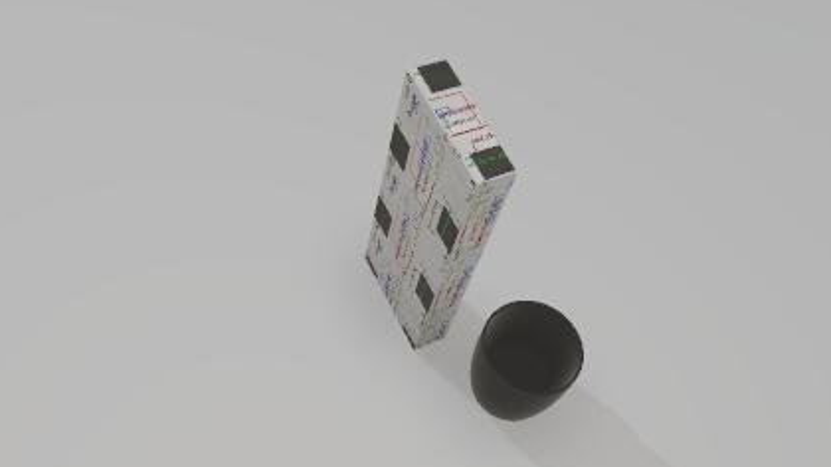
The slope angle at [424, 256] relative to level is 90 deg.
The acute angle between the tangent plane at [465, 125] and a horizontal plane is 0 deg.
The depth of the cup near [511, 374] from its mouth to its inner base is 0.042 metres.
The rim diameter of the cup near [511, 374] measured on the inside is 0.051 metres.
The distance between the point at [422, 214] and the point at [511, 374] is 0.122 metres.
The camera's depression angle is 56 deg.
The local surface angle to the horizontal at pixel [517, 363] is 0 deg.
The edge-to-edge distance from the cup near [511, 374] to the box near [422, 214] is 0.017 metres.
